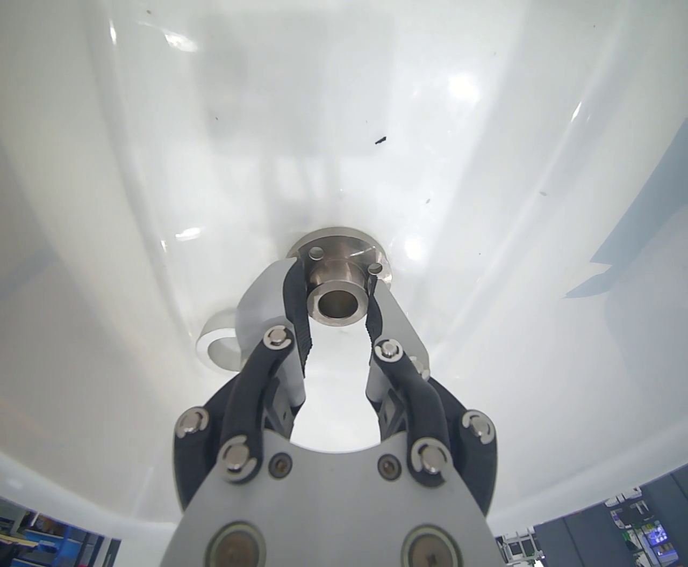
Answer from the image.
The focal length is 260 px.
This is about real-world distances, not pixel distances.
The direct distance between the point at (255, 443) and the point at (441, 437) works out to 0.046 meters.
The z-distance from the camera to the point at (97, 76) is 0.079 meters.
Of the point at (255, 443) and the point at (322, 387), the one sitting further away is the point at (322, 387).
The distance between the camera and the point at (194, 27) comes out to 0.073 meters.
